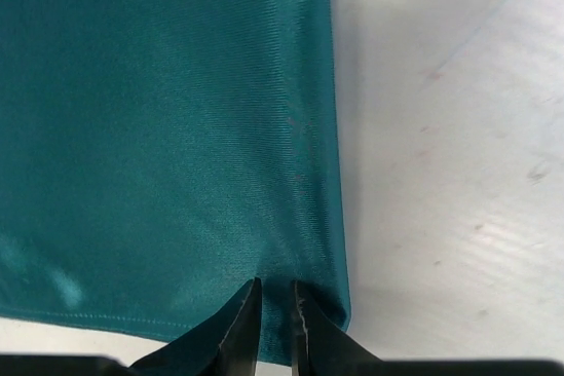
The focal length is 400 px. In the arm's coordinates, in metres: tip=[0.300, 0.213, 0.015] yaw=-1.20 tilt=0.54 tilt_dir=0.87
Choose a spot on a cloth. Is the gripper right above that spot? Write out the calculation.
Cloth: pixel (151, 167)
Spot straight below the gripper: (276, 289)
Gap right in the picture ≈ -0.049 m
Gap up in the picture ≈ 0.043 m
Picture right, in the arm's axes = (cos(yaw), sin(yaw)) = (cos(-1.20), sin(-1.20)) = (0.362, -0.932)
Picture up, in the arm's axes = (-sin(yaw), cos(yaw)) = (0.932, 0.362)
Move = gap right · picture right + gap up · picture up = -0.049 · (0.362, -0.932) + 0.043 · (0.932, 0.362) = (0.022, 0.061) m
Target = tip + move = (0.300, 0.213) + (0.022, 0.061) = (0.322, 0.274) m
Length of the move = √(0.022² + 0.061²) = 0.065 m
Lined up (within 0.02 m)? 0.065 ≥ 0.02, so no
